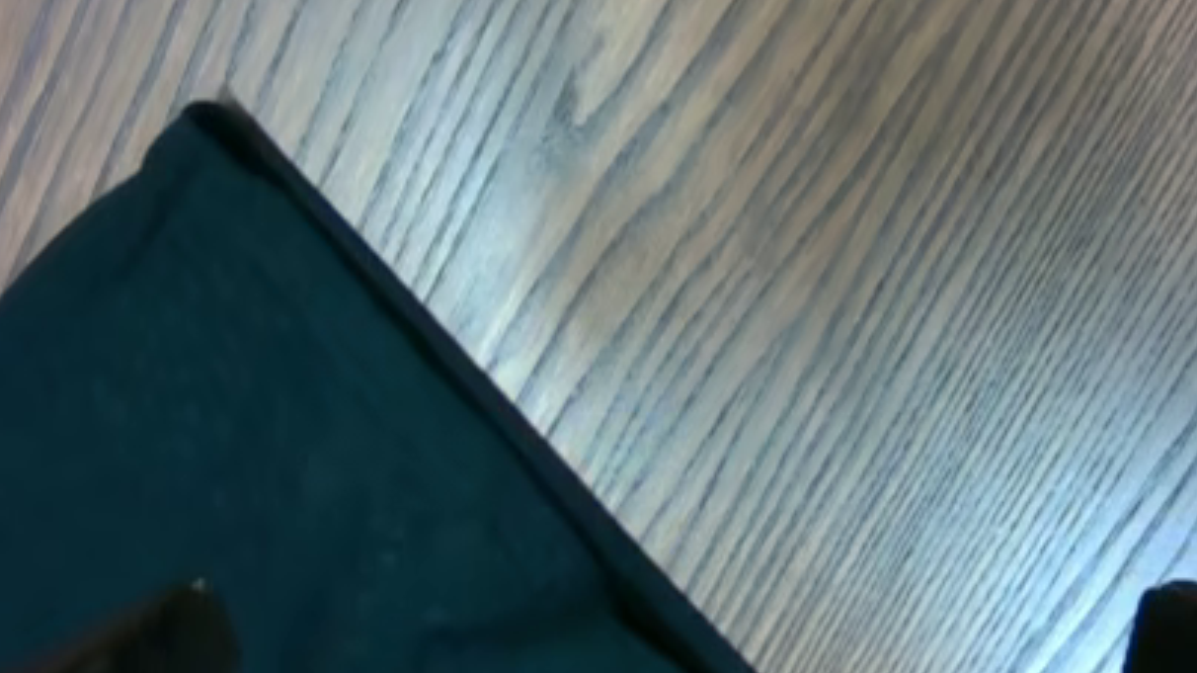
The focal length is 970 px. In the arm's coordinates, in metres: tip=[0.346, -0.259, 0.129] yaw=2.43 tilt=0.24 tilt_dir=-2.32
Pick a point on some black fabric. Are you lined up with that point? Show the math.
Black fabric: at (208, 413)
Going straight down, the gripper lands at: (676, 319)
Offset right in the picture ≈ -0.114 m
Offset up in the picture ≈ -0.024 m
Picture right, in the arm's axes = (cos(yaw), sin(yaw)) = (cos(2.43), sin(2.43)) = (-0.757, 0.653)
Picture up, in the arm's axes = (-sin(yaw), cos(yaw)) = (-0.653, -0.757)
Move = offset right × picture right + offset up × picture up = -0.114 × (-0.757, 0.653) + (-0.024) × (-0.653, -0.757) = (0.102, -0.056) m
New position = tip + move = (0.346, -0.259) + (0.102, -0.056) = (0.448, -0.315) m
Length of the move = √(0.102² + (-0.056)²) = 0.116 m
Lined up (within 0.02 m)? 0.116 ≥ 0.02, so no
